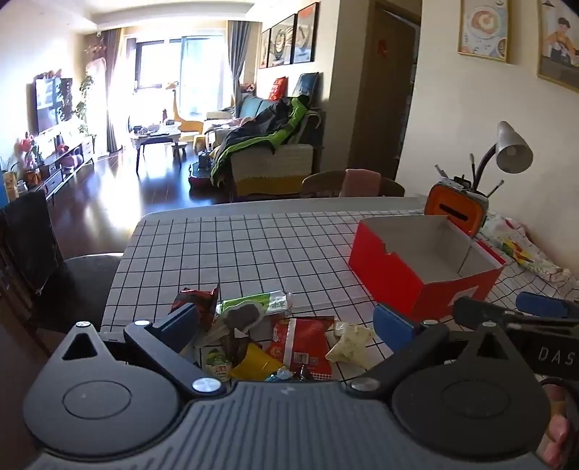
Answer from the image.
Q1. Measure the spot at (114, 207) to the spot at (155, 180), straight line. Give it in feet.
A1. It comes to 2.4 feet.

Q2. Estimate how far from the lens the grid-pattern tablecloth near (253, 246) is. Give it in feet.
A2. 2.0 feet.

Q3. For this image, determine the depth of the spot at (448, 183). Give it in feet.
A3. Its depth is about 2.3 feet.

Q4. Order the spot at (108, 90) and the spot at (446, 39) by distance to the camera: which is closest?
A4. That's the spot at (446, 39).

